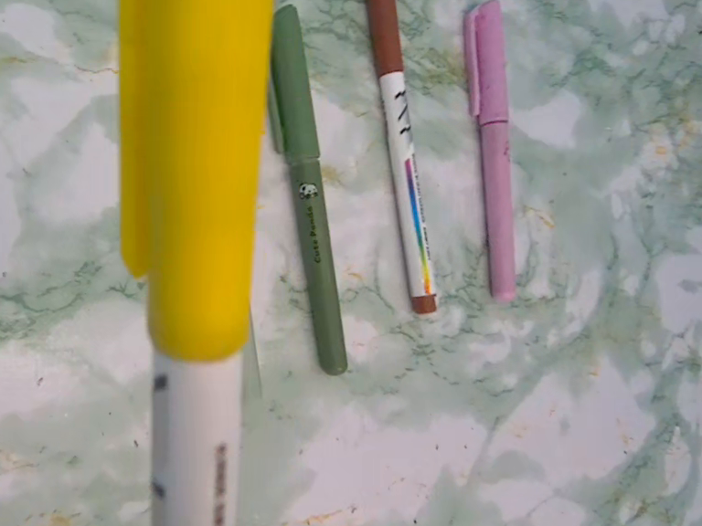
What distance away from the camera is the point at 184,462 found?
0.206 feet

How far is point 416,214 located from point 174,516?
0.228 m

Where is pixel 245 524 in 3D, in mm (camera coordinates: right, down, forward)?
(-39, 90, 225)

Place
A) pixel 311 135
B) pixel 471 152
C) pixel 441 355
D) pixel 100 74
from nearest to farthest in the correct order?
pixel 100 74 < pixel 311 135 < pixel 441 355 < pixel 471 152

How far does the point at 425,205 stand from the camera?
300 millimetres

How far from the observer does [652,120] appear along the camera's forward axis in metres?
0.432

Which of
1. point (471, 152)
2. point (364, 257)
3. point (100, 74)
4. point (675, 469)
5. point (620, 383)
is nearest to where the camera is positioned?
point (100, 74)

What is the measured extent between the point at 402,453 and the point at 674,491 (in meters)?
0.207

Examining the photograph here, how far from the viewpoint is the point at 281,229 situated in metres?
0.247

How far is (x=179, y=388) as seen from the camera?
2.39 inches

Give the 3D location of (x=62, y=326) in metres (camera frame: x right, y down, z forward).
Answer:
(-0.094, 0.019, 0.186)

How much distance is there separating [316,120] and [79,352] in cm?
13.4

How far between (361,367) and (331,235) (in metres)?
0.053

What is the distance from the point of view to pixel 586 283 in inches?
14.74

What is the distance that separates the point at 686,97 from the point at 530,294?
0.661 feet

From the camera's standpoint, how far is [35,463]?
0.579 feet

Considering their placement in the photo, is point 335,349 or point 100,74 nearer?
point 100,74

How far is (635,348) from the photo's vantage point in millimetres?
397

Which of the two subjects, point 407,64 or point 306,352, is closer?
point 306,352

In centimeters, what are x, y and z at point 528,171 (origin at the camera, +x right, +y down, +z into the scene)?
(8.5, -4.4, 35.1)

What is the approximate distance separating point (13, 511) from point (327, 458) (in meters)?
0.124

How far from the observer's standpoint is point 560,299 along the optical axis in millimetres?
358
